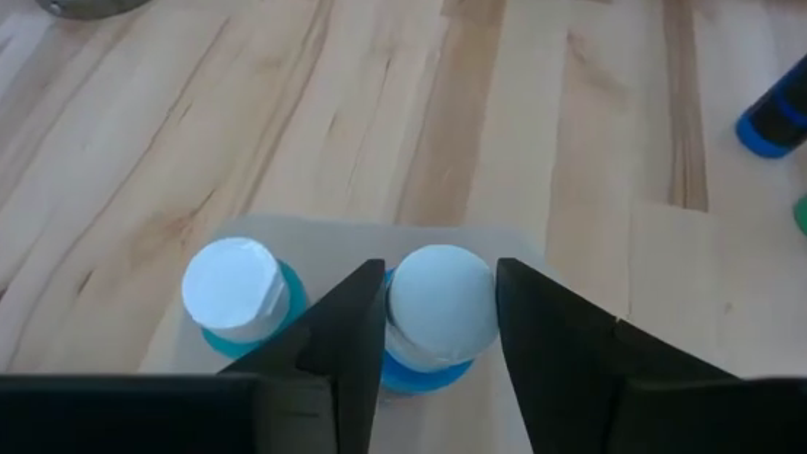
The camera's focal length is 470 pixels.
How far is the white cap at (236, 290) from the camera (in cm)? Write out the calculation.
Real span ≈ 2.5 cm
Opposite edges: (211, 329), (265, 248)
Apparent span = √((265 - 211)² + (329 - 248)²) = 97 px
Distance from the camera = focal length × real span / apparent span = 470 × 2.5 / 97 = 12.1 cm
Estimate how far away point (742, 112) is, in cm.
29.2
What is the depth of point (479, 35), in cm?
31.9
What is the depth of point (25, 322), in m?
0.222
